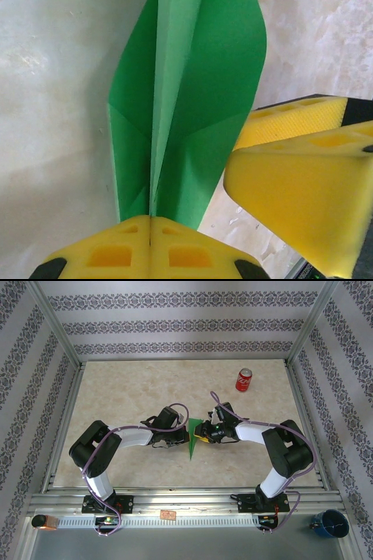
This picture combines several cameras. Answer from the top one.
Input: to reach the green paper plane @ (187, 102) the gripper should move how much each direction in its frame
Round it.
Output: 0.01 metres to the right / 0.04 metres up / 0.03 metres forward
